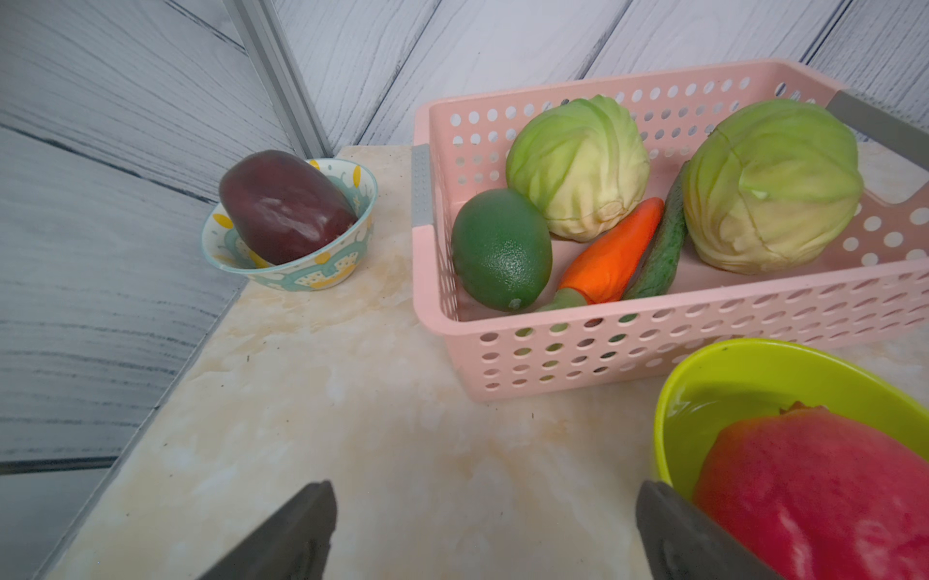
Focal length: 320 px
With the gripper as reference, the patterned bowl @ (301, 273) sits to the left.
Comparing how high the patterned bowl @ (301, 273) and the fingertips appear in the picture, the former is higher.
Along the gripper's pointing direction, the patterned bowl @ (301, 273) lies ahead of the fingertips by 125 mm.
